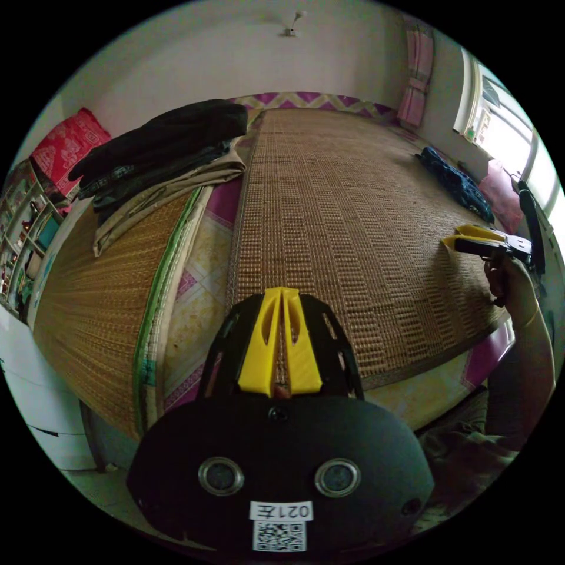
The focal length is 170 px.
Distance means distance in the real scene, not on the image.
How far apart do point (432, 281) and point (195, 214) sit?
40.3 cm

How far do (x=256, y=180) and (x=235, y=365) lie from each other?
335 millimetres

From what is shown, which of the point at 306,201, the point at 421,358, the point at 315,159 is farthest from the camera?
the point at 315,159

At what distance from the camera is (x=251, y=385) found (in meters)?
0.060

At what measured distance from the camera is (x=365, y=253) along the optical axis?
0.694 ft

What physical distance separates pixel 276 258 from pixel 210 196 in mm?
226

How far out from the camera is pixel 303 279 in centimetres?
19.3

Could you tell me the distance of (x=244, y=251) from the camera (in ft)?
0.690

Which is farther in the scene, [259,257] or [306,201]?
[306,201]

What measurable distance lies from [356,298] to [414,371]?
115mm

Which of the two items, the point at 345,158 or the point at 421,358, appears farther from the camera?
the point at 345,158

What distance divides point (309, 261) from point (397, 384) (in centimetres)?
18.0

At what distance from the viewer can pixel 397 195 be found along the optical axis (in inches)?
11.17

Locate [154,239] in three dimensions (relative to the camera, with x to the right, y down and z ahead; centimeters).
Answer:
(-22.0, -8.1, 22.1)

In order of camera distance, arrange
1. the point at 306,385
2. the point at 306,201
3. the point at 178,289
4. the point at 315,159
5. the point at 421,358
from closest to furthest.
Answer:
the point at 306,385 < the point at 421,358 < the point at 178,289 < the point at 306,201 < the point at 315,159

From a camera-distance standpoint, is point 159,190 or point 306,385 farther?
point 159,190

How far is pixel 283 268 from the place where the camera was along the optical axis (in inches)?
7.84

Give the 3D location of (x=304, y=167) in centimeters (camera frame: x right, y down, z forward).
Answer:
(4.3, -27.1, 31.9)

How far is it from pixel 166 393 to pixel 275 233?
24.9cm

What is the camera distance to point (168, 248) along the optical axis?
0.210m

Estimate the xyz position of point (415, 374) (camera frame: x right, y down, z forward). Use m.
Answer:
(0.152, 0.101, 0.143)

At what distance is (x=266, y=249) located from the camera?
0.696 ft

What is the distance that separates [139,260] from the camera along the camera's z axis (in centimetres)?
20.3
